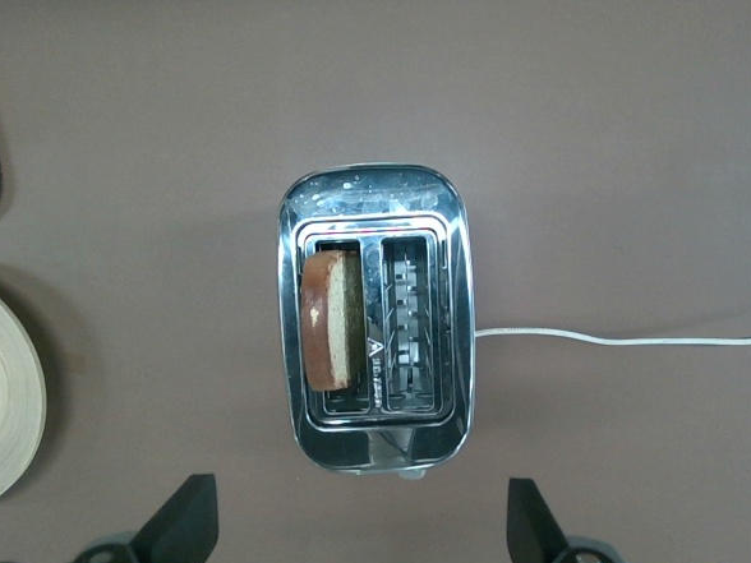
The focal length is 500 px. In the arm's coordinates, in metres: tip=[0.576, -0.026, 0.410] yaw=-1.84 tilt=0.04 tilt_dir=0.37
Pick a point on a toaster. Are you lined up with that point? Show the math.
Toaster: at (401, 420)
Going straight down, the gripper lands at: (392, 356)
Gap right in the picture ≈ 0.007 m
Gap up in the picture ≈ -0.051 m
Picture right, in the arm's axes = (cos(yaw), sin(yaw)) = (cos(-1.84), sin(-1.84)) = (-0.266, -0.964)
Picture up, in the arm's axes = (-sin(yaw), cos(yaw)) = (0.964, -0.266)
Move = gap right × picture right + gap up × picture up = 0.007 × (-0.266, -0.964) + (-0.051) × (0.964, -0.266) = (-0.051, 0.007) m
Goal = tip + move = (0.576, -0.026) + (-0.051, 0.007) = (0.525, -0.019) m
Length of the move = √((-0.051)² + 0.007²) = 0.051 m
Lined up (within 0.02 m)? 0.051 ≥ 0.02, so no
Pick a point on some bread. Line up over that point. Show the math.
Bread: at (333, 344)
Going straight down, the gripper lands at: (392, 356)
Gap right in the picture ≈ -0.040 m
Gap up in the picture ≈ 0.019 m
Picture right, in the arm's axes = (cos(yaw), sin(yaw)) = (cos(-1.84), sin(-1.84)) = (-0.266, -0.964)
Picture up, in the arm's axes = (-sin(yaw), cos(yaw)) = (0.964, -0.266)
Move = gap right × picture right + gap up × picture up = -0.040 × (-0.266, -0.964) + 0.019 × (0.964, -0.266) = (0.029, 0.034) m
Goal = tip + move = (0.576, -0.026) + (0.029, 0.034) = (0.605, 0.008) m
Length of the move = √(0.029² + 0.034²) = 0.045 m
Lined up before the move (within 0.02 m)? 0.045 ≥ 0.02, so no
